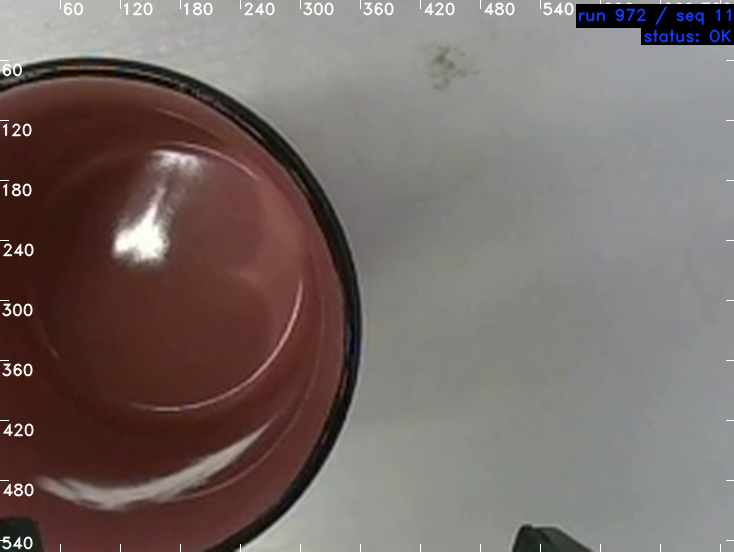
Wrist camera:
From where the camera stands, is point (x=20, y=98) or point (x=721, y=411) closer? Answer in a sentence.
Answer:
Of point (x=20, y=98) and point (x=721, y=411), the camera is closer to point (x=20, y=98).
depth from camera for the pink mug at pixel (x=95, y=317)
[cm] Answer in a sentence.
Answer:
As far as I can tell, the pink mug at pixel (x=95, y=317) is 28.5 centimetres from the camera.
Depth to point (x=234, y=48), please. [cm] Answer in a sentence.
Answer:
Measured from the camera, point (x=234, y=48) is 28.8 centimetres away.
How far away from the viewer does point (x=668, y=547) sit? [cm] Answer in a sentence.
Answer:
The camera depth at point (x=668, y=547) is 30.8 centimetres.
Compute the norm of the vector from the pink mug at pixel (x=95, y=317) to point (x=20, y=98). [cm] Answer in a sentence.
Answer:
From the pink mug at pixel (x=95, y=317) to point (x=20, y=98) it is 11.7 centimetres.
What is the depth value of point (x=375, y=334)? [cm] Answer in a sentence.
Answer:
As far as I can tell, point (x=375, y=334) is 29.7 centimetres from the camera.
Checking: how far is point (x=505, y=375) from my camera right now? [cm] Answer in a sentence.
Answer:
From where the picture was taken, point (x=505, y=375) is about 30.1 centimetres away.
